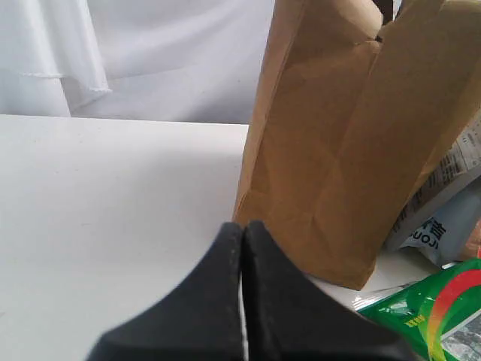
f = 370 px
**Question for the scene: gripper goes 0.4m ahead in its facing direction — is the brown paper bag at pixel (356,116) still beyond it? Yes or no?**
No

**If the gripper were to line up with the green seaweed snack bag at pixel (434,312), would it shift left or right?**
Right

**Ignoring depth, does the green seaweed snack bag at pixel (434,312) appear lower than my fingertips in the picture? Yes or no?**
Yes

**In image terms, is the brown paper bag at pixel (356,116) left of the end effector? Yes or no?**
No

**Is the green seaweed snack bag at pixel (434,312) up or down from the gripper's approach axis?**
Down

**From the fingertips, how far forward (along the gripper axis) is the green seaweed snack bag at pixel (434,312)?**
13.3cm

